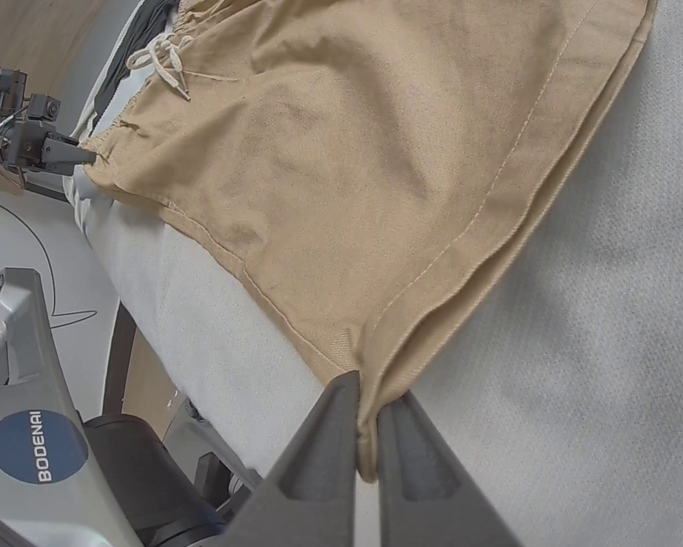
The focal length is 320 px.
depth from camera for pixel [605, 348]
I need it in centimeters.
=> Around 9.3 cm.
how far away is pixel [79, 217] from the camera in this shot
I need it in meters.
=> Around 0.524 m.
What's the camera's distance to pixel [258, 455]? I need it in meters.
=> Around 0.191 m.
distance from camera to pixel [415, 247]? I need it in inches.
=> Around 5.5 in.
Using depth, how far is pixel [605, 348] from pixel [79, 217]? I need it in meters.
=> Around 0.754 m.
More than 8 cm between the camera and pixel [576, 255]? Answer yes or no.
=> Yes.
